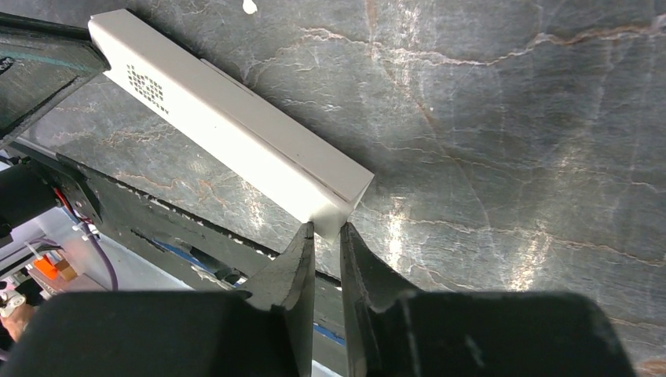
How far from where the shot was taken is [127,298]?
0.034m

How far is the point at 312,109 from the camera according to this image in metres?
0.147

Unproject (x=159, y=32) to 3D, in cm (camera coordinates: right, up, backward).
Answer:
(-8.7, 8.0, -17.2)

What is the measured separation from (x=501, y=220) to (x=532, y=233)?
0.011m

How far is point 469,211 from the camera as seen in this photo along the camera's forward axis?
0.133 m

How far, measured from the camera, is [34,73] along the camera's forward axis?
15.5 cm

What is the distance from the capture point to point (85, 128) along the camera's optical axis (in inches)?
11.51

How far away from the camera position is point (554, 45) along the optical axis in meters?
0.091

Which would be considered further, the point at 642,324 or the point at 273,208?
the point at 273,208

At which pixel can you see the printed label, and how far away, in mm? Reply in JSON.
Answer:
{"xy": [144, 78], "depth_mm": 157}

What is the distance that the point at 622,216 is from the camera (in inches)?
4.12

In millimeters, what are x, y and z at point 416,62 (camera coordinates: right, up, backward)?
(28, 42, -112)

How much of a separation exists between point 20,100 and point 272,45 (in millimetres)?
127

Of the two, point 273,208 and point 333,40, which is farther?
point 273,208

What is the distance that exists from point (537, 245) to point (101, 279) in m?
0.731

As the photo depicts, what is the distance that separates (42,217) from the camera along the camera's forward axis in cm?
61.6

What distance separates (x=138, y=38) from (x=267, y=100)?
0.067 meters

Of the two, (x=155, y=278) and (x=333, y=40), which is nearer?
(x=333, y=40)
